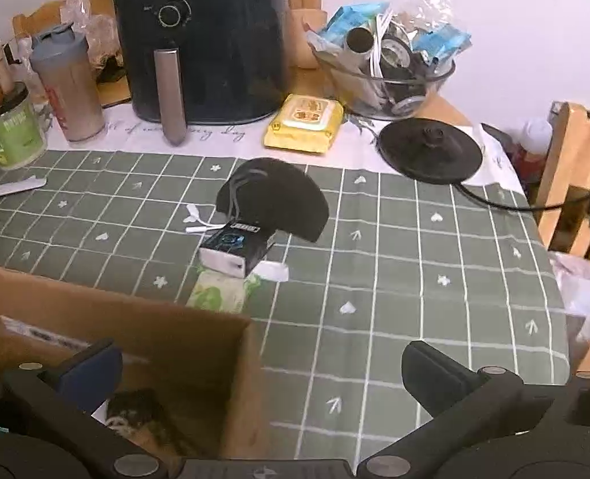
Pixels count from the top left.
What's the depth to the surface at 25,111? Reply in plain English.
Maybe 54.6 centimeters.
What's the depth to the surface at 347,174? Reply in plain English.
Maybe 55.1 centimeters.
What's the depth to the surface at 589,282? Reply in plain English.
Maybe 44.5 centimeters.
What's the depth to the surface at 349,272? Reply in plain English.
Maybe 43.7 centimeters.
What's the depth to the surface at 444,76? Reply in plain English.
Maybe 55.5 centimeters.
